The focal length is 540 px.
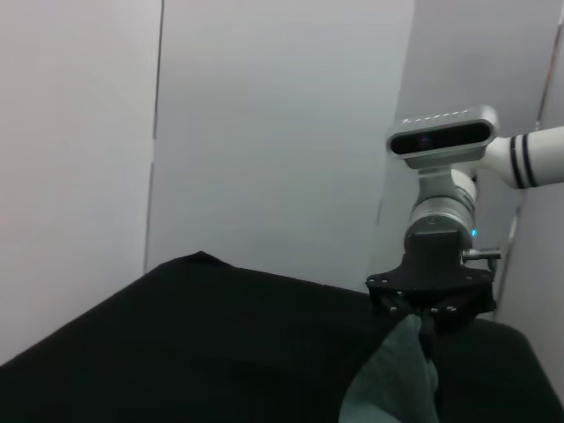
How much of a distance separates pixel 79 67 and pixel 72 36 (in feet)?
0.131

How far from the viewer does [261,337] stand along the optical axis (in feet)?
2.225

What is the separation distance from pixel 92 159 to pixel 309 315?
37.6cm

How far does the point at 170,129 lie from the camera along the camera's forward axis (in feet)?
3.028

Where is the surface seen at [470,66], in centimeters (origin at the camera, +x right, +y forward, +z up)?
(49.8, 139.2, 38.0)

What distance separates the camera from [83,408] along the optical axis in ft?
1.628

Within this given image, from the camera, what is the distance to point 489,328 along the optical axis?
2.635 ft

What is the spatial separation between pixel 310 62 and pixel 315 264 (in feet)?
1.115

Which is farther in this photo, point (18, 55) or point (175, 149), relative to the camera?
point (175, 149)

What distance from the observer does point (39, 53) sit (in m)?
0.615

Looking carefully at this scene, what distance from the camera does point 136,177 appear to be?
0.895 metres

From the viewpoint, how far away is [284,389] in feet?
1.852

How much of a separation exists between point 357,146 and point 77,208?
44.3 centimetres

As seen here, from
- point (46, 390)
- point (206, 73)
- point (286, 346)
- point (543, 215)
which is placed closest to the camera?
point (46, 390)

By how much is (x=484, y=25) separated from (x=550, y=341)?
80.0cm

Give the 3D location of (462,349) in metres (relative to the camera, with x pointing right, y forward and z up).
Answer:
(0.246, 0.715, -0.179)

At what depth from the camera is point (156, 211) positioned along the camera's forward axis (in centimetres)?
95.3

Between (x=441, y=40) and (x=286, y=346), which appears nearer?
(x=286, y=346)

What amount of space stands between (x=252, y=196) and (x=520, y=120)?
844 millimetres

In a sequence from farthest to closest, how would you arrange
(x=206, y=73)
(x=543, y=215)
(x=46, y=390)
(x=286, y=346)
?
(x=543, y=215), (x=206, y=73), (x=286, y=346), (x=46, y=390)

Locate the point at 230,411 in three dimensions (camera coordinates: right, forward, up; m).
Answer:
(-0.044, 0.518, -0.189)

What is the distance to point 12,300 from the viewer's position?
629 millimetres

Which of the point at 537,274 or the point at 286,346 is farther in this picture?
the point at 537,274
